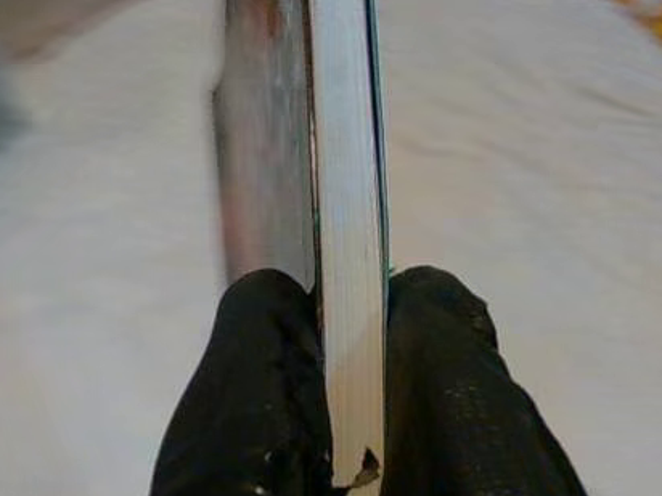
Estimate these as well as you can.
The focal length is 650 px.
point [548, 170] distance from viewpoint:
0.56 metres.
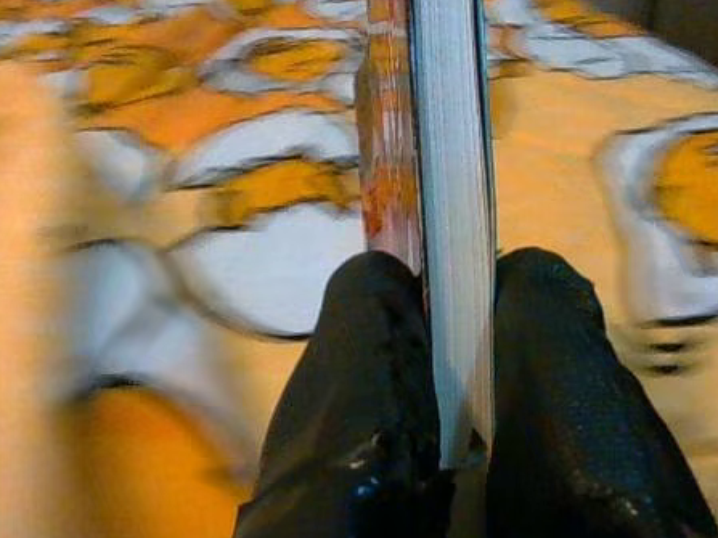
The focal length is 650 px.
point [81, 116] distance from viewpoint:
0.56 metres.
